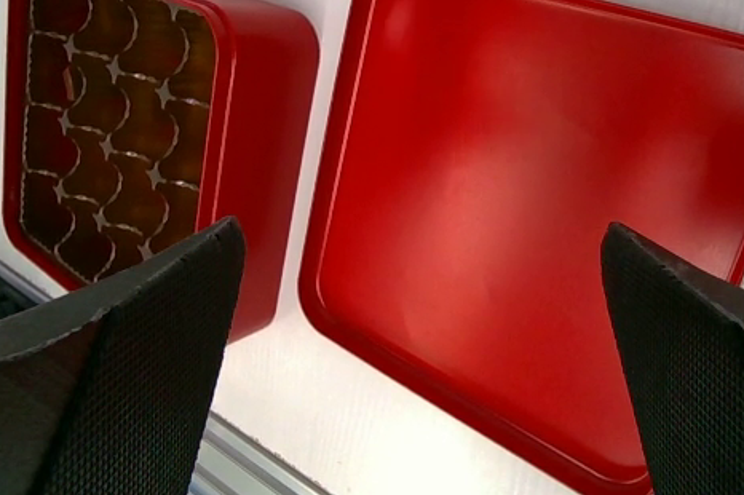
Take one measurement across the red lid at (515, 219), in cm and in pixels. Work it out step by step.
Actual size: about 18.8 cm
Endpoints: (444, 408), (599, 2)
Size in the image = sqrt((599 - 444)^2 + (408 - 2)^2) = 435 px
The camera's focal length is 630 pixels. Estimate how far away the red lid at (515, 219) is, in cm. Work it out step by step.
Distance = focal length * actual size / size in the image = 630 * 18.8 / 435 = 27.2 cm
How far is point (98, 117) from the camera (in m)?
0.34
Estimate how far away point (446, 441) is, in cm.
29.5
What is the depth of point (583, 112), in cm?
23.9
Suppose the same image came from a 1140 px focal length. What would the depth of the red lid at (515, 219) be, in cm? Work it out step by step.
Distance = focal length * actual size / size in the image = 1140 * 18.8 / 435 = 49.3 cm
